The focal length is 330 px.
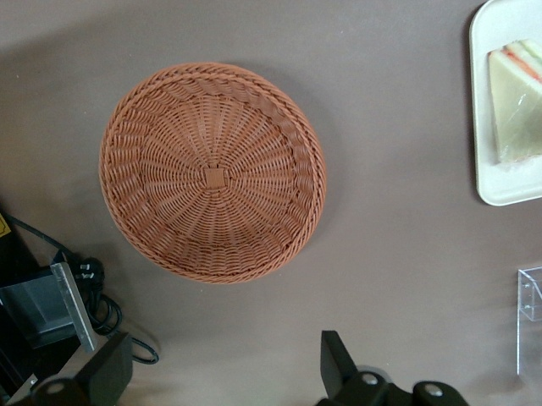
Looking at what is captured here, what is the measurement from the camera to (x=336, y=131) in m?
0.444

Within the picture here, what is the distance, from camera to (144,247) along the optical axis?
459mm

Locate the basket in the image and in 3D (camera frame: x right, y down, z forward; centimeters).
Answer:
(212,169), at (-8.3, -5.1, 45.0)

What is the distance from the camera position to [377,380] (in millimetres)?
102

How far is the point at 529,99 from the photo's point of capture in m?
0.386

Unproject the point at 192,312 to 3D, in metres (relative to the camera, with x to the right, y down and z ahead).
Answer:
(-0.138, 0.180, 0.560)

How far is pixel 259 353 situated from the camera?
0.587 metres

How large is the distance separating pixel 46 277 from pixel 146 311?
163 millimetres

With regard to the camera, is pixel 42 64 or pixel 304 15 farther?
pixel 42 64

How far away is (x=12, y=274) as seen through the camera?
502mm

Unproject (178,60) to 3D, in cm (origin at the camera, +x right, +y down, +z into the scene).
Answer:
(-12.2, -18.9, 42.1)

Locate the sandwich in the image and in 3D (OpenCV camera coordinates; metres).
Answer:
(517,111), at (0.305, -0.120, 0.408)

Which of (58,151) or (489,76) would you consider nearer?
(489,76)

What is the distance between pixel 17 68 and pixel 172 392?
0.593 meters

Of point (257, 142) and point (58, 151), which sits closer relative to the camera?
point (257, 142)

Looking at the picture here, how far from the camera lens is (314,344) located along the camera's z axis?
0.574 metres

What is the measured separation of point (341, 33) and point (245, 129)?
16.8 cm

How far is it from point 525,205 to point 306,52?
0.379 metres

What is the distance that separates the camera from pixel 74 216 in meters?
0.506
